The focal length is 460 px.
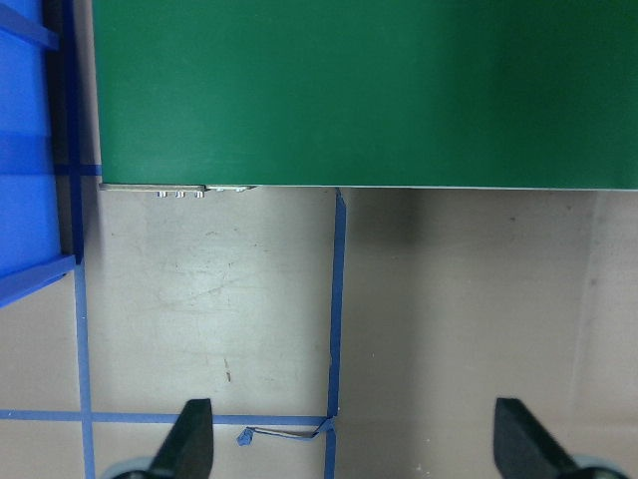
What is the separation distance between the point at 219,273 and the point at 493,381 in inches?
11.32

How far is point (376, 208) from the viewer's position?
42.6 cm

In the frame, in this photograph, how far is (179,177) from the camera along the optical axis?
0.347 metres

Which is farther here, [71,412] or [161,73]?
[71,412]

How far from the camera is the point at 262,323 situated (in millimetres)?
441

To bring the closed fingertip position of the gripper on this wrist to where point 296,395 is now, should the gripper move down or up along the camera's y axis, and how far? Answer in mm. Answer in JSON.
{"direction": "down", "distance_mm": 94}

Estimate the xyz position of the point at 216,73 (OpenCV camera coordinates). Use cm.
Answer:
(-7.6, -12.3, 33.7)

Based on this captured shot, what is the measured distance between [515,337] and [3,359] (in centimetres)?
49.4

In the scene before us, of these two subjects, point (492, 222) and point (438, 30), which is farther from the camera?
point (492, 222)

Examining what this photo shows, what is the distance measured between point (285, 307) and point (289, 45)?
230mm

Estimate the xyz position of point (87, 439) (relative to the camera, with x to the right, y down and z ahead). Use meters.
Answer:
(-0.231, 0.195, 0.455)

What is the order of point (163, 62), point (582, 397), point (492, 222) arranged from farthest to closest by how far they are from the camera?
point (582, 397) > point (492, 222) > point (163, 62)

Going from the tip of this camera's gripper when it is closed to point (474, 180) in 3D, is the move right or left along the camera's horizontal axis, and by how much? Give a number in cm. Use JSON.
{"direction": "right", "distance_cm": 10.4}

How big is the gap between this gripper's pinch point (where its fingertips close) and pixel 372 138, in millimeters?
231

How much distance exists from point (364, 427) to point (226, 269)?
208 mm

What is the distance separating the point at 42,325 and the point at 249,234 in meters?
0.216

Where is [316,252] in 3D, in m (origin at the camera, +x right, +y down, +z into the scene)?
(-0.005, 0.011, 0.432)

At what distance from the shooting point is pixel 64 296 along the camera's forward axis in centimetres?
43.2

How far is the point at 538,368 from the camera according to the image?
45.5cm

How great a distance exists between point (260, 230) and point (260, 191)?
1.41 inches

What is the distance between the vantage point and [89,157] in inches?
16.23

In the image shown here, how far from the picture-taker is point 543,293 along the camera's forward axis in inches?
17.45

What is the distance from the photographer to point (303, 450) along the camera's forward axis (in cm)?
46.3

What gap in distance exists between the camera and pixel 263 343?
1.458ft

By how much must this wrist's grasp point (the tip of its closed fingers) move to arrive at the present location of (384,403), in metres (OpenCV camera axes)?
(0.049, 0.103, 0.297)

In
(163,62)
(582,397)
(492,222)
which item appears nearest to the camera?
(163,62)

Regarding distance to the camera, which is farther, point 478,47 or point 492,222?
point 492,222
